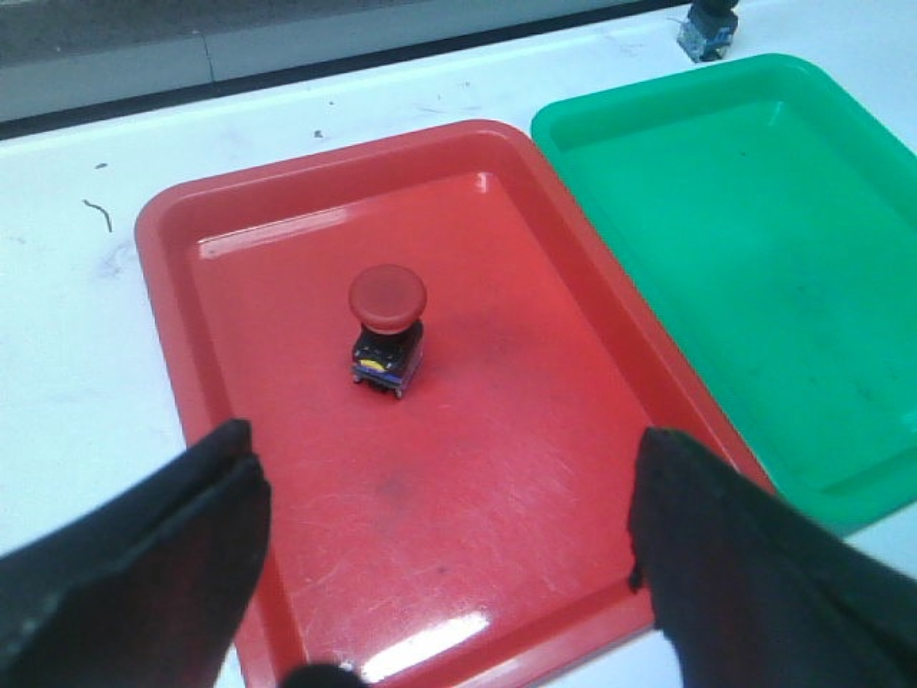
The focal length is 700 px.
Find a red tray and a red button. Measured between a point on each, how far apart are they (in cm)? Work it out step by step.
Red tray: pixel (450, 545), depth ≈ 34.9 cm
Red button: pixel (387, 293), depth ≈ 34.2 cm
Offset in the image plane ≈ 12.8 cm
Depth offset = 34.9 - 34.2 = 0.7 cm
Total distance = √(offset in the image plane² + depth offset²) = √(12.8² + 0.7²) = 12.8 cm
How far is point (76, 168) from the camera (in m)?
0.48
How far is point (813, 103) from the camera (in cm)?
56.2
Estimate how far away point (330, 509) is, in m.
0.35
